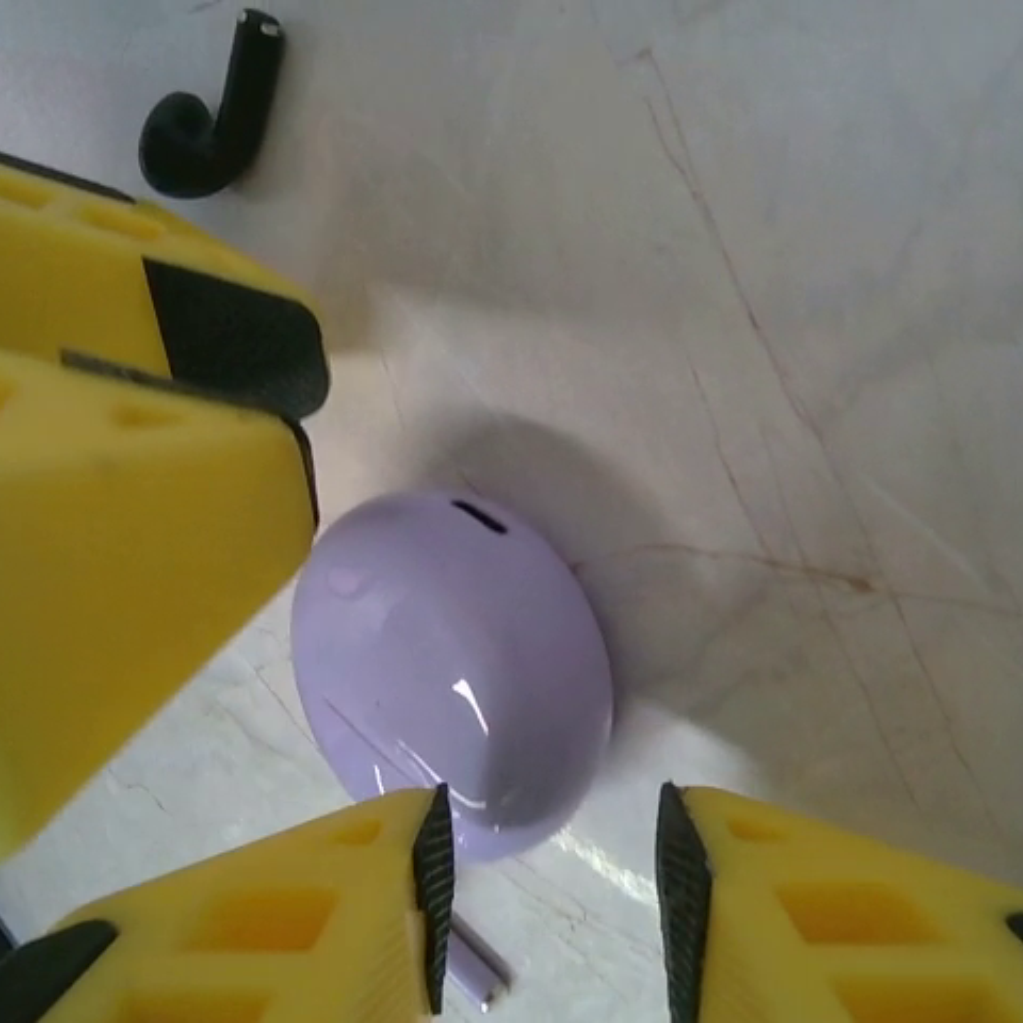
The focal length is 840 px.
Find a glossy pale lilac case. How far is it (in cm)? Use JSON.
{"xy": [448, 644], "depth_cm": 9.6}
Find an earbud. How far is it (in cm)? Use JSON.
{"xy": [192, 154], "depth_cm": 12.5}
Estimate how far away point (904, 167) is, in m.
0.073
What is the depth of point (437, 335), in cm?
11.3
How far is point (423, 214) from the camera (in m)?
0.109
